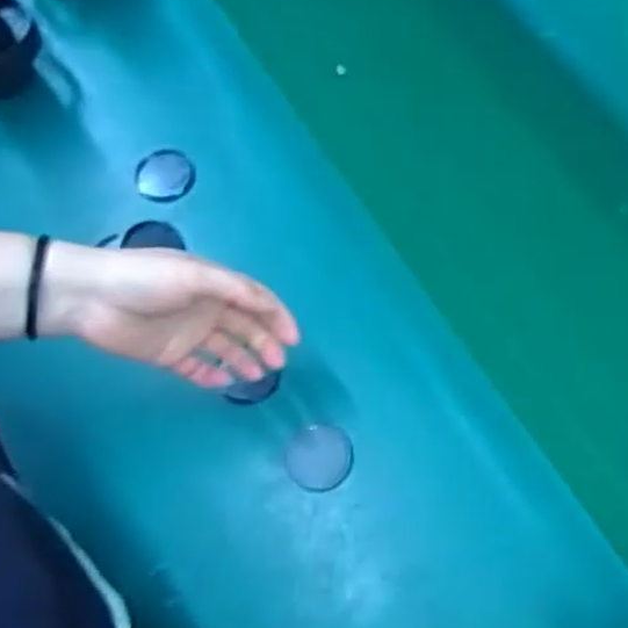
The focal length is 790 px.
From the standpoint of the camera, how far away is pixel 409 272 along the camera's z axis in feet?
2.242

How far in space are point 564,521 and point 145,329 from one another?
33.3cm

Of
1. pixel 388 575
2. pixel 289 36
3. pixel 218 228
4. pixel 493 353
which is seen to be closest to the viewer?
pixel 388 575

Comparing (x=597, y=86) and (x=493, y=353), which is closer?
(x=493, y=353)

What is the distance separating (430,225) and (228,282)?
10.37 inches

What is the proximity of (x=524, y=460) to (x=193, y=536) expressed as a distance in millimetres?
261

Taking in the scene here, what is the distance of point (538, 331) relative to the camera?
2.143ft

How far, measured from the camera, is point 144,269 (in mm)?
487

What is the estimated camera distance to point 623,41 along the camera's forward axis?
751 millimetres

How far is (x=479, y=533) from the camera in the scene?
58.0 centimetres

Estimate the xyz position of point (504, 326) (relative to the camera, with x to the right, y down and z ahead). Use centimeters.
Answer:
(16.4, 1.1, 65.5)

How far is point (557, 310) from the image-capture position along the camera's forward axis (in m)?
0.658

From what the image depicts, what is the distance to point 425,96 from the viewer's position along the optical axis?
2.453ft

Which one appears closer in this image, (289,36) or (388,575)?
(388,575)

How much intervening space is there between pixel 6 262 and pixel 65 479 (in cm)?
21.9

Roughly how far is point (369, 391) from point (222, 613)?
7.90 inches

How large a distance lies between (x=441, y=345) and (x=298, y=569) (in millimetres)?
212

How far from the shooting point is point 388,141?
2.417 feet

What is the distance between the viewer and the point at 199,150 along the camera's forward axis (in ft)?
2.476

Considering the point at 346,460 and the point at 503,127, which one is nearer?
the point at 346,460

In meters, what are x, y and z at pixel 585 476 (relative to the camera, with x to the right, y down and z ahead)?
(0.224, 0.134, 0.619)

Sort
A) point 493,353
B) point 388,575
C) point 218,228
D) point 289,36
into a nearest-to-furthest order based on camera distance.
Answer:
point 388,575 → point 493,353 → point 218,228 → point 289,36

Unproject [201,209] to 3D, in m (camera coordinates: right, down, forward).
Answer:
(-0.095, -0.093, 0.725)
